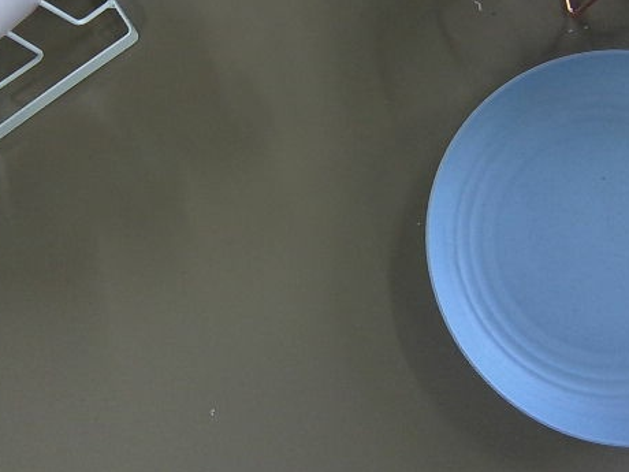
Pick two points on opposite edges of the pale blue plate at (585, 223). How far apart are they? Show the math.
Real size ≈ 22.5 cm
Opposite edges: (585, 54), (585, 438)
Size in pixels = 438 − 54 = 384 px
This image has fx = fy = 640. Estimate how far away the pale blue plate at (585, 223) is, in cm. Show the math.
Distance = focal length × real size ÷ size in pixels = 640 × 22.5 ÷ 384 = 37.5 cm
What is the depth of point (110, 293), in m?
0.408
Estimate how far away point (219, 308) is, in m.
0.403
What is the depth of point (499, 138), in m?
0.398
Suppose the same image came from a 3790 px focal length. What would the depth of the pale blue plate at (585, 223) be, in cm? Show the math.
Distance = focal length × real size ÷ size in pixels = 3790 × 22.5 ÷ 384 = 222.1 cm
